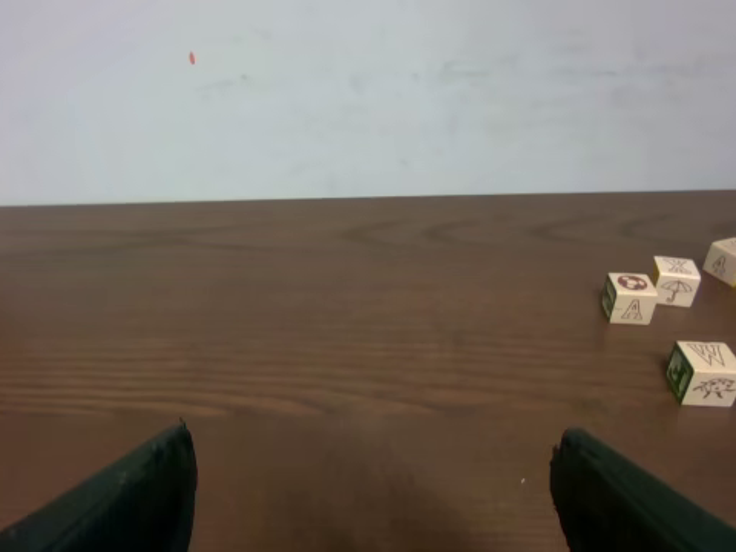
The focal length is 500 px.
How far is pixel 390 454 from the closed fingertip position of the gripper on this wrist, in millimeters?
212

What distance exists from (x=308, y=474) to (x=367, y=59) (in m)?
0.420

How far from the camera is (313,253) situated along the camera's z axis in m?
0.501

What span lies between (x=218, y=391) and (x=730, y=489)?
0.311 metres

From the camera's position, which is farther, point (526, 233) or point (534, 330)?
point (526, 233)

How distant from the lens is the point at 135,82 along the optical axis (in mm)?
544

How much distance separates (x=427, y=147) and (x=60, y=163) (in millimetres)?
439

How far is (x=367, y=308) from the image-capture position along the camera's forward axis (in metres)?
0.418

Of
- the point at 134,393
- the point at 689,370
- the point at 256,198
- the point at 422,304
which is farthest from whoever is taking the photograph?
the point at 256,198

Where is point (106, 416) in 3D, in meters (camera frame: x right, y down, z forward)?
(-0.172, 0.092, 0.328)

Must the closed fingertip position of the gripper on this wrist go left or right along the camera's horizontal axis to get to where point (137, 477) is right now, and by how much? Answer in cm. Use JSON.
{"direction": "left", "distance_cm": 3.5}

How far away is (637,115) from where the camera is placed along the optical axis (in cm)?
54.9

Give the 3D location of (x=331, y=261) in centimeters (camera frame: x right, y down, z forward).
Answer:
(-3.5, -1.4, 48.5)

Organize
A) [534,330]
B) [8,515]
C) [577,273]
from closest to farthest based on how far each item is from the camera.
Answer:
[8,515]
[534,330]
[577,273]

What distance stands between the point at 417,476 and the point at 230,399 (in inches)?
5.37

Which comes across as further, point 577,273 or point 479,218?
point 479,218

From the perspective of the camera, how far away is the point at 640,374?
339 millimetres

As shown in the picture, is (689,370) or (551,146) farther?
(551,146)

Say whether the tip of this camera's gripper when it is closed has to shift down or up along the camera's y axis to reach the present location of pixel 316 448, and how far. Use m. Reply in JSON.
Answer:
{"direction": "down", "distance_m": 0.070}

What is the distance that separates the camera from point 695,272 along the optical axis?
38.6 cm

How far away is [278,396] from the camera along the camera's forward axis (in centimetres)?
33.6

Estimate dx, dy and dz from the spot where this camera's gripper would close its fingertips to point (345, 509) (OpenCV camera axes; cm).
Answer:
(-1.2, 9.1, 16.9)

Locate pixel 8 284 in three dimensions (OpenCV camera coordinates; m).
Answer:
(-0.342, 0.008, 0.473)

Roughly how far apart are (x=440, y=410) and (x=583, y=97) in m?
0.405

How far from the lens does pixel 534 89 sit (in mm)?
538

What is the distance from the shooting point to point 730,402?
309 millimetres

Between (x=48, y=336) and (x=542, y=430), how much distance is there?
382 millimetres
